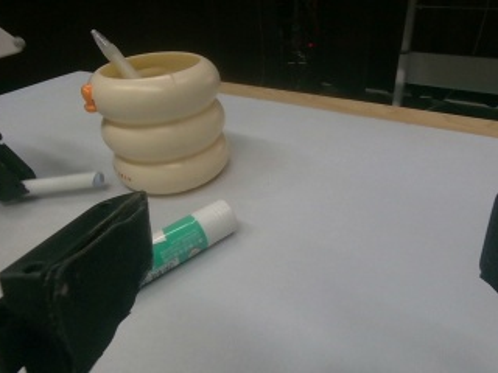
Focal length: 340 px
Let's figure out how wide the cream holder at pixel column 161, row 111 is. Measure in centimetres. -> 9.5
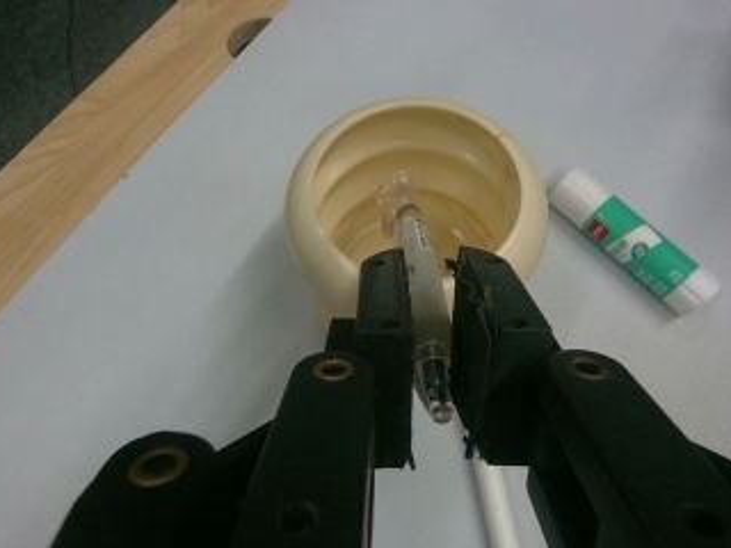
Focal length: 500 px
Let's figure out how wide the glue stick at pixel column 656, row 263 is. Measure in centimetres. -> 2.4
